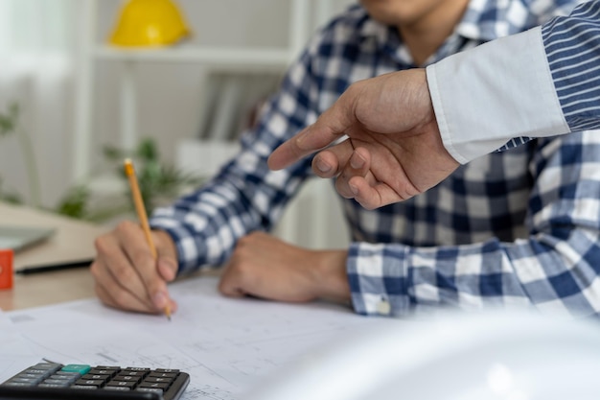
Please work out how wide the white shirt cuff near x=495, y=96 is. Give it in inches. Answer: 3.9 inches
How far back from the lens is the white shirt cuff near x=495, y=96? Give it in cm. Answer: 96.5 centimetres
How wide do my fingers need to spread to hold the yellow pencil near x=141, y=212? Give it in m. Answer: 0.008 metres
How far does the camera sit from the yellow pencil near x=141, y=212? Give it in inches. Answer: 47.3 inches
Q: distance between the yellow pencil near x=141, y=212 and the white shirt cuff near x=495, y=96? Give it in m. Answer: 0.408 metres
